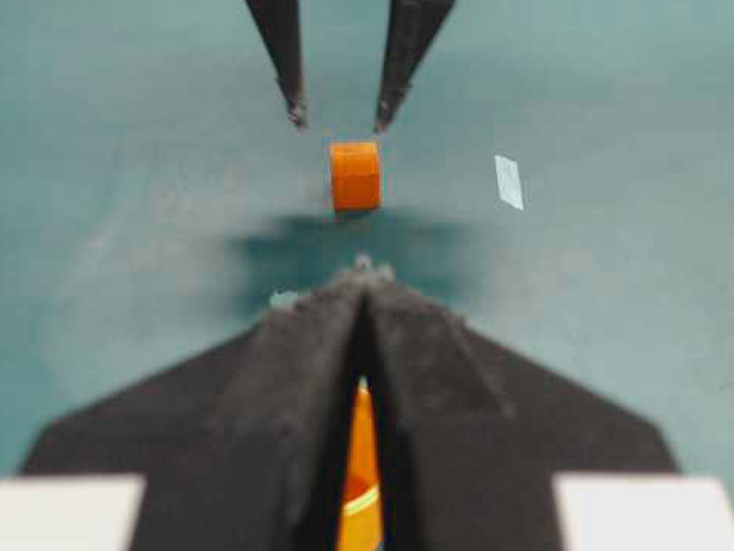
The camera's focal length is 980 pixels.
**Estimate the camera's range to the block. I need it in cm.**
47.4 cm

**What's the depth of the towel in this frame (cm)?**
can't see any towel

